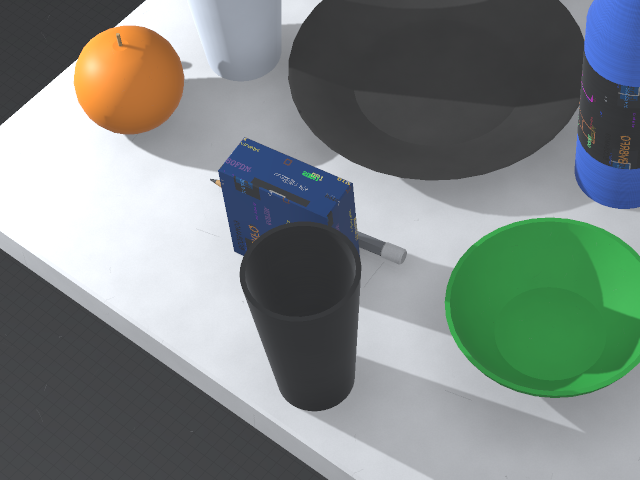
The cup at (x=301, y=287) lies at roughly 939 millimetres from the camera.
From where the picture was taken, the bowl at (x=547, y=307) is about 983 millimetres away.
distance from the spot at (x=306, y=19) to the spot at (x=212, y=465) is roughly 654 millimetres
The distance from the camera to the spot at (x=624, y=41) is 913 millimetres.
Of the plate at (x=437, y=82) and the spot at (x=309, y=297), the one in front from the camera's view is the spot at (x=309, y=297).
The distance from the bowl at (x=547, y=307) to the plate at (x=437, y=82) is 193 millimetres.
A straight line from the cup at (x=301, y=287) to the spot at (x=624, y=41) would be 229 millimetres long.
